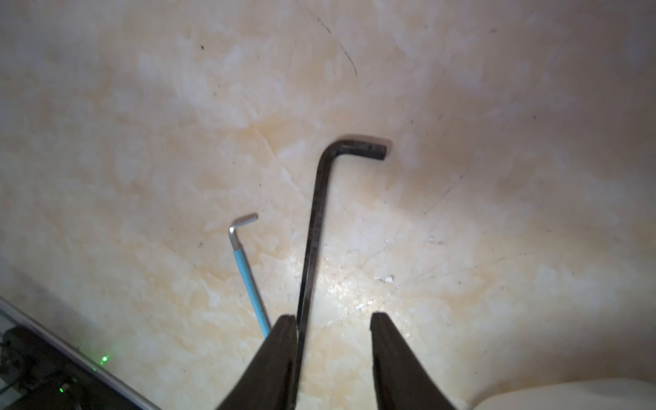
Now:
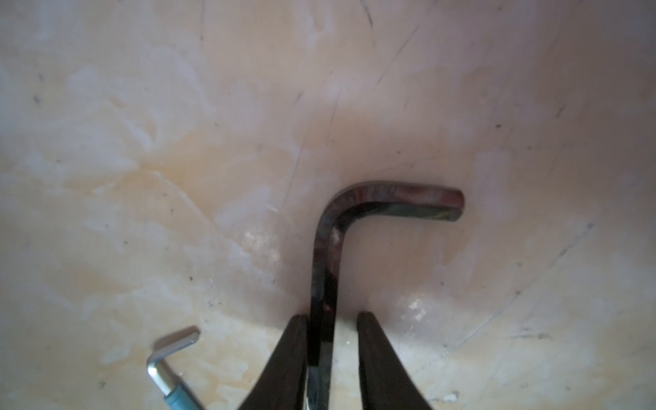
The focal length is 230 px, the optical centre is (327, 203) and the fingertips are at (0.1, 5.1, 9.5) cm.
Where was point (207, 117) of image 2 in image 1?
[282, 107]
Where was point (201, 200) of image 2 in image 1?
[272, 145]
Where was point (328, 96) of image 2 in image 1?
[336, 102]
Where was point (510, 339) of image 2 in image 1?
[422, 242]
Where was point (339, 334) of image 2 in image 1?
[329, 226]
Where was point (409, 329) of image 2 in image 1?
[367, 228]
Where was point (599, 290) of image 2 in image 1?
[471, 216]
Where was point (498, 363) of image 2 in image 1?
[416, 258]
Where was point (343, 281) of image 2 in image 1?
[332, 194]
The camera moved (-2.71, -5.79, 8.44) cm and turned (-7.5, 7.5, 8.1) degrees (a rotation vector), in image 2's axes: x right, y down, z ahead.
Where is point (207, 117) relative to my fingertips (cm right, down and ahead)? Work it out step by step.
Same point in image 1: (282, 107)
Lens distortion: small, but non-square pixels can throw off triangulation
Estimated depth: about 8.0 cm
Right of the camera: about -4.2 cm
Down from the camera: about -2.8 cm
Offset = (right, down, depth) - fingertips = (-4.2, -2.8, 8.0) - (0.1, 5.1, 9.5) = (-4.3, -7.9, -1.5) cm
Between the fingers? no
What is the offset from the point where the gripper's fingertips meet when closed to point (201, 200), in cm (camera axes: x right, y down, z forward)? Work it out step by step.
Same point in image 1: (272, 145)
Lens distortion: small, but non-square pixels can throw off triangulation
Estimated depth: about 8.7 cm
Right of the camera = (x - centre x) * depth / focal length = (201 - 327) * 8.7 / 230 = -4.8 cm
Down from the camera = (y - centre y) * depth / focal length = (200 - 203) * 8.7 / 230 = -0.1 cm
Offset = (right, down, depth) - fingertips = (-4.8, -0.1, 8.7) - (0.1, 5.1, 9.5) = (-4.9, -5.2, -0.8) cm
Between the fingers? no
